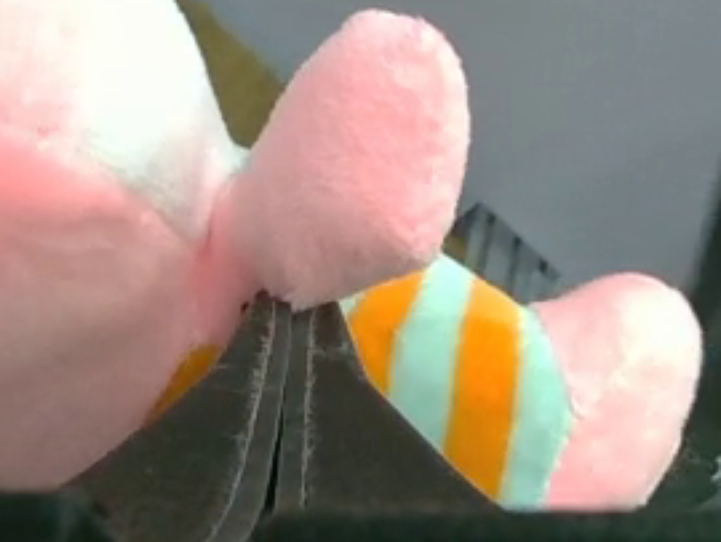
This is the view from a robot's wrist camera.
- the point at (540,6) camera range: 72.2 cm
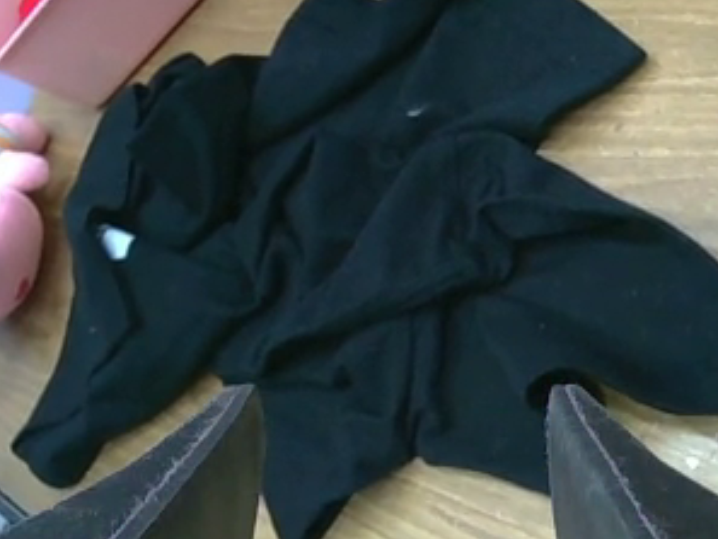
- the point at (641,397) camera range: 31.2 cm
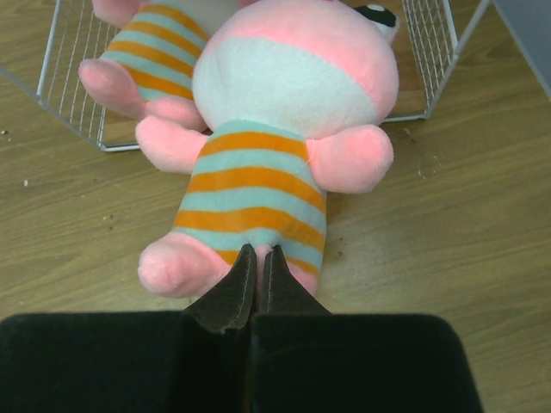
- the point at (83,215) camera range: 30.4 cm
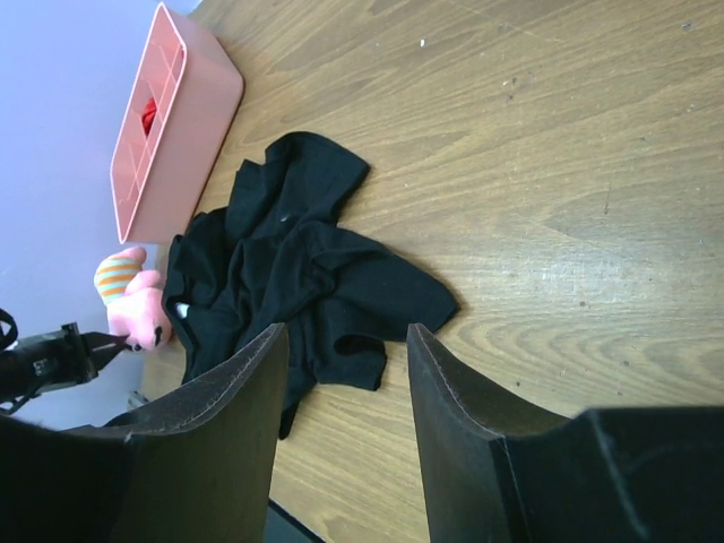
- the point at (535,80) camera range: 26.7 cm
